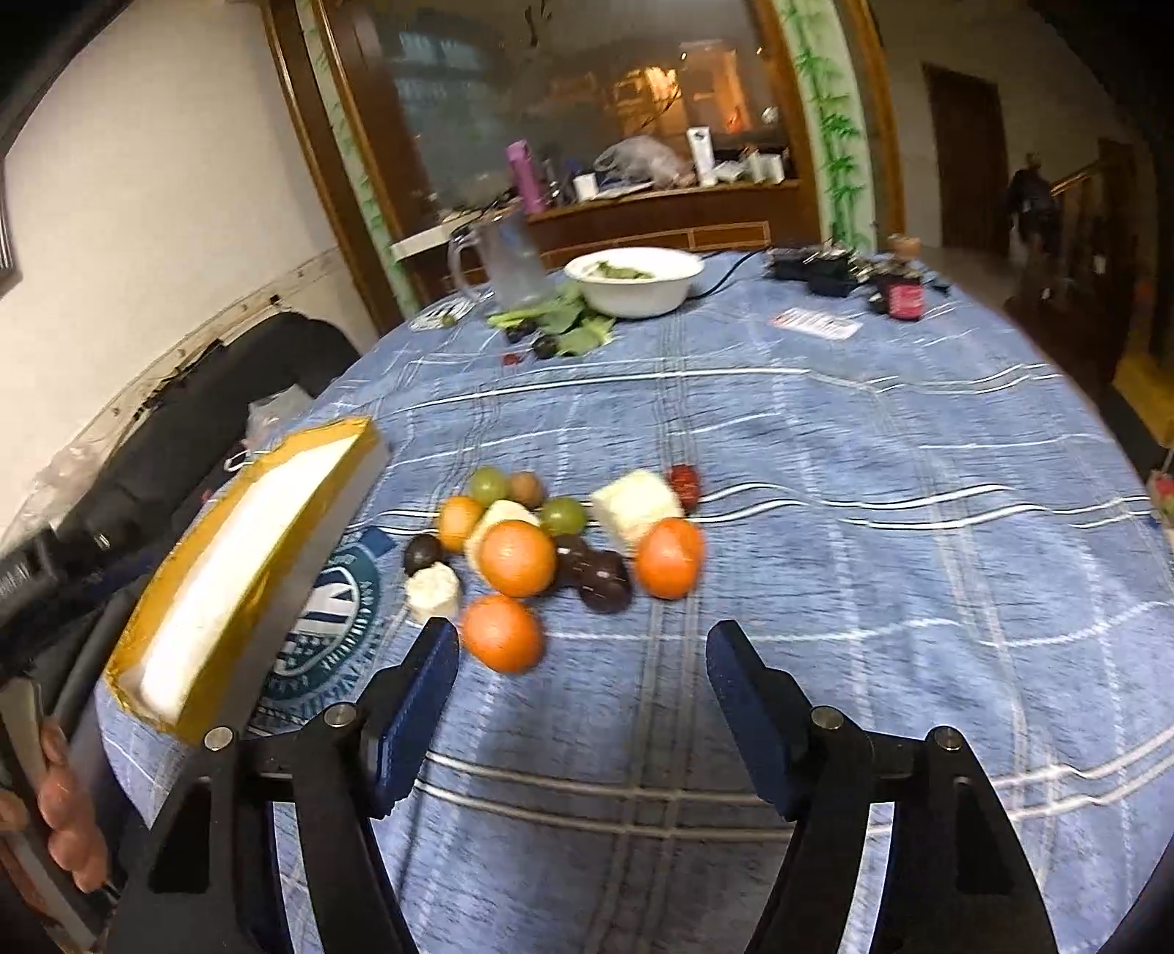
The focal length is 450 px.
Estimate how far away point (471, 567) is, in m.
0.246
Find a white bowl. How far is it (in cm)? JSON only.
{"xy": [633, 306], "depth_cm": 43.3}
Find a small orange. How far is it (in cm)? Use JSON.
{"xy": [499, 630], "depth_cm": 17.5}
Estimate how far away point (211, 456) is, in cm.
87.3
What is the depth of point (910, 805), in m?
0.050
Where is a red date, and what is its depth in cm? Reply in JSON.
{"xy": [682, 478], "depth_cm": 23.5}
